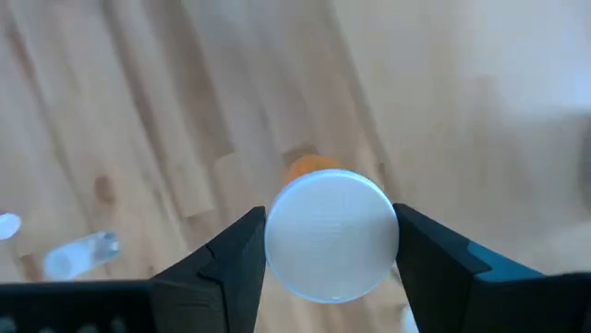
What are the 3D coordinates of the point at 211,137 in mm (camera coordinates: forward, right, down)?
(329, -99, -33)

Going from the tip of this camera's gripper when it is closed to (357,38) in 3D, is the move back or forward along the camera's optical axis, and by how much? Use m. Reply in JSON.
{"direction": "forward", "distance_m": 0.068}

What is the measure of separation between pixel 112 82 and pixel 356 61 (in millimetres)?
282

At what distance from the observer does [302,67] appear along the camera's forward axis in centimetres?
33.1

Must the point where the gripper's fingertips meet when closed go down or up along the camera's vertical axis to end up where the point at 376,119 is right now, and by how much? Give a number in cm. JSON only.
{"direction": "up", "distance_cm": 4.7}

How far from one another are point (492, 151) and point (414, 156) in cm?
4.9

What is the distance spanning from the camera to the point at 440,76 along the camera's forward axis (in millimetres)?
179

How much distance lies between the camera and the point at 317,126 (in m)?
0.333

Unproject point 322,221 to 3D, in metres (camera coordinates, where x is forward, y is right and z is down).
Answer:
(0.092, 0.007, 0.017)

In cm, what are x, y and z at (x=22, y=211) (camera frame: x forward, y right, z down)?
(32.3, -30.5, 4.8)

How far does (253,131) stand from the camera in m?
0.330

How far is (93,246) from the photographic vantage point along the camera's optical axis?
0.293 metres

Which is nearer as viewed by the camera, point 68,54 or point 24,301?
point 24,301

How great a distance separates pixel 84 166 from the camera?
1.063ft

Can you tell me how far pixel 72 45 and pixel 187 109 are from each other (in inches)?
5.60

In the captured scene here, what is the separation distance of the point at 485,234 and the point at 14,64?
471 mm

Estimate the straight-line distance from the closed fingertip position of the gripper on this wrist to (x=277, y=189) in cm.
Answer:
22.7

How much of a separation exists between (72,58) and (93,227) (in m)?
0.185

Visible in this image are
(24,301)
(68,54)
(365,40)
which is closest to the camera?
(24,301)

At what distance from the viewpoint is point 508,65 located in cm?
18.0

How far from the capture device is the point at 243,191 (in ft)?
1.087

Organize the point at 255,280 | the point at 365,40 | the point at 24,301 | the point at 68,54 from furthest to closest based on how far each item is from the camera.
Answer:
the point at 68,54 > the point at 365,40 > the point at 255,280 > the point at 24,301

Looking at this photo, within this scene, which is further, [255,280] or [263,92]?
[263,92]

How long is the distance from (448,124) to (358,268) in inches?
4.94

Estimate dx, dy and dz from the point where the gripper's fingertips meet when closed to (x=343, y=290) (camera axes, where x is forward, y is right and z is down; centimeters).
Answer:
(-1.4, 0.3, 2.1)

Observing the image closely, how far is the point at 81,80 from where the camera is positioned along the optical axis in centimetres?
32.2

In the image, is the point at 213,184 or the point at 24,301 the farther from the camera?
the point at 213,184
